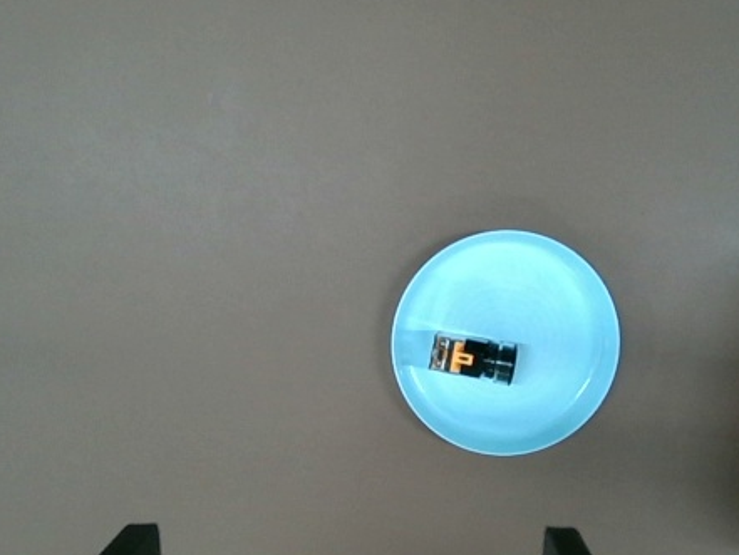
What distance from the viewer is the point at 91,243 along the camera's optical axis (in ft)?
1.841

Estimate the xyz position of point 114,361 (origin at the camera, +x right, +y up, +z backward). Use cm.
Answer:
(-22.0, -7.3, -56.4)

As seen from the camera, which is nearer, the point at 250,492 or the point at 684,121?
the point at 684,121

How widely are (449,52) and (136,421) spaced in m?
0.410

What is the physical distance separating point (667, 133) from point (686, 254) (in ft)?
0.329

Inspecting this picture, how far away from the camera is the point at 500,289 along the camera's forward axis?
539mm

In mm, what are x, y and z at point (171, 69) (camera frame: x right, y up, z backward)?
(-163, 170, -551)

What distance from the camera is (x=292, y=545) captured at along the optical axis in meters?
0.562

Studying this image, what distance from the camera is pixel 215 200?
55.4cm

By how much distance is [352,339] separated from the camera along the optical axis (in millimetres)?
552

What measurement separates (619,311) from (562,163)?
5.21 inches

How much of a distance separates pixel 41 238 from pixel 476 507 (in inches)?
17.31

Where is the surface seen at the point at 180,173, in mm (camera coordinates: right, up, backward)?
(-158, 86, -554)

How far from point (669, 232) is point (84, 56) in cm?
50.6

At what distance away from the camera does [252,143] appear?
55.0 cm

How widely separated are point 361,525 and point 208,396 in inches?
6.87

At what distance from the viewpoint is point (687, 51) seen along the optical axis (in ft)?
1.727

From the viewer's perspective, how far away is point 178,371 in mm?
561

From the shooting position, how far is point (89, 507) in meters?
0.571
